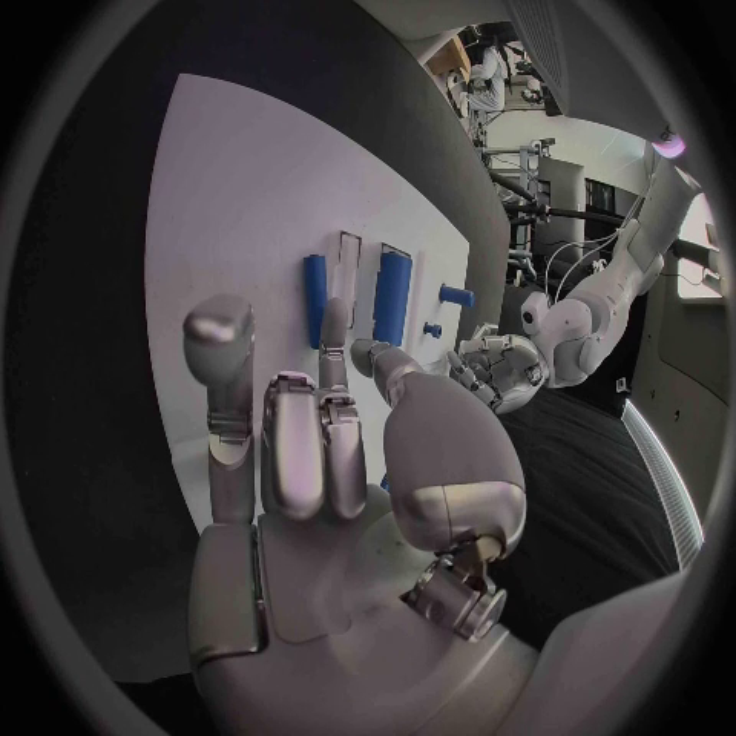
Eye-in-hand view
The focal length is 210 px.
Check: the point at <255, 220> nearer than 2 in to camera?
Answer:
No
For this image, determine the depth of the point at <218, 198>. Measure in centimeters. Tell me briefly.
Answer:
From the viewpoint of this photo, the point at <218, 198> is 8.0 cm away.
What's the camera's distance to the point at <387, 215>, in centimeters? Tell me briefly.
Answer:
The z-distance from the camera to the point at <387, 215> is 16.4 cm.
